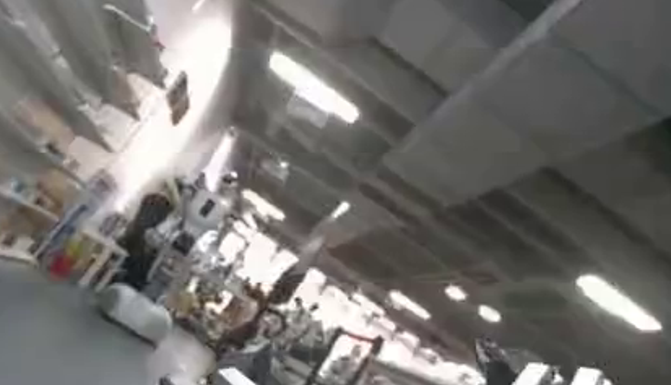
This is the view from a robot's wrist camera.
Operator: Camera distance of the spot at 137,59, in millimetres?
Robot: ~3631 millimetres.
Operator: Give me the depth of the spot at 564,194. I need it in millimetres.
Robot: ~4922 millimetres.
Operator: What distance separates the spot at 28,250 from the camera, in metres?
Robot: ~3.855 metres.
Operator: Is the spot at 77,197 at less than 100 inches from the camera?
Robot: No.
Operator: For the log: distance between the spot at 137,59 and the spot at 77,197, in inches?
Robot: ~49.7 inches.
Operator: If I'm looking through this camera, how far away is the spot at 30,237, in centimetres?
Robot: ~391.0 centimetres.
